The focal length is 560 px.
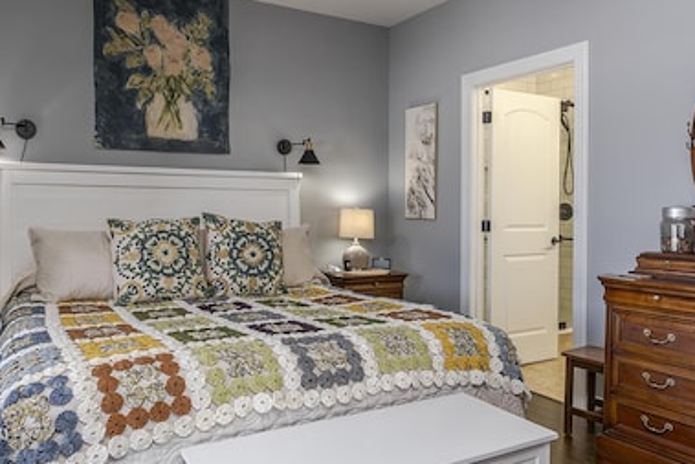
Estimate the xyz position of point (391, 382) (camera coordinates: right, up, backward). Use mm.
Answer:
(151, -557, -2169)

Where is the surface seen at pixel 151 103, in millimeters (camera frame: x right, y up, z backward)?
(-1338, 874, -3600)

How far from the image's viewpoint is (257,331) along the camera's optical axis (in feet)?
7.27

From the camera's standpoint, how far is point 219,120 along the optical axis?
3.89 metres

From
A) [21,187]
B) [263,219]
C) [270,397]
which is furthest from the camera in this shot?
[263,219]

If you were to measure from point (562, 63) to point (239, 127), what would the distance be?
7.05 ft

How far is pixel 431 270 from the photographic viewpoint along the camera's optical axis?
4435mm

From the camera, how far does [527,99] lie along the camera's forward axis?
4.41 metres

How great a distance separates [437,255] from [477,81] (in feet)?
4.29

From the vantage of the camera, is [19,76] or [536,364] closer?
[19,76]

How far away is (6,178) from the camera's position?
306 centimetres

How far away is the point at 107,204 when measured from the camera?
3.39 meters

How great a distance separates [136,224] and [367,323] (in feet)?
4.55

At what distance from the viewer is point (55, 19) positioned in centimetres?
325

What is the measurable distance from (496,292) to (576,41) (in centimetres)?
178

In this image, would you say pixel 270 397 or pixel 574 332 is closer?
pixel 270 397

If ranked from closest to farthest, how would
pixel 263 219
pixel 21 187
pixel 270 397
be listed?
pixel 270 397, pixel 21 187, pixel 263 219

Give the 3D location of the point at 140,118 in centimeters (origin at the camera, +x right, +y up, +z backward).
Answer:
(-140, 77, -356)

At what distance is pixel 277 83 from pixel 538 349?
2.88 meters

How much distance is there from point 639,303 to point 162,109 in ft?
9.68

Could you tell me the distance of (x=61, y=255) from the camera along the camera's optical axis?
2694 millimetres

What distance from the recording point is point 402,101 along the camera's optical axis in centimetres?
465

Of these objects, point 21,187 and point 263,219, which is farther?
point 263,219
